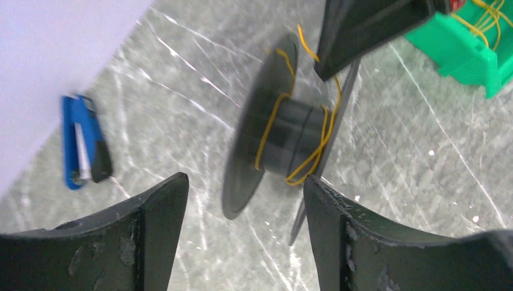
To reach the spool at (294, 136) starting at the blue stapler at (79, 110), which would be the wrong way to move in the image, right or left?
(A) left (B) right
A

If the robot exchanged the positions of the blue stapler at (79, 110) and the spool at (294, 136), would the blue stapler at (79, 110) appear on the right or left of the spool at (294, 136)?
(A) left (B) right
B

